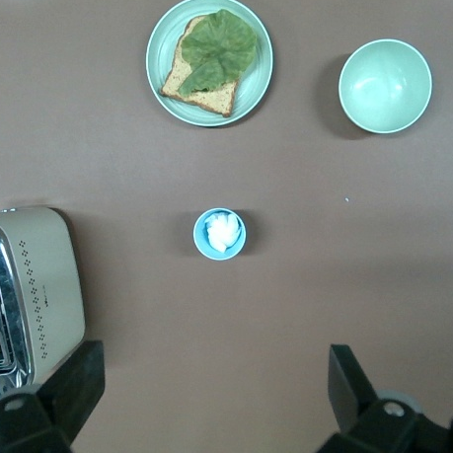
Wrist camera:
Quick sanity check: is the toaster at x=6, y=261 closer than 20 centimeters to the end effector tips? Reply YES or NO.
NO
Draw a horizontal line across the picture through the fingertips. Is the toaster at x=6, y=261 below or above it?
above
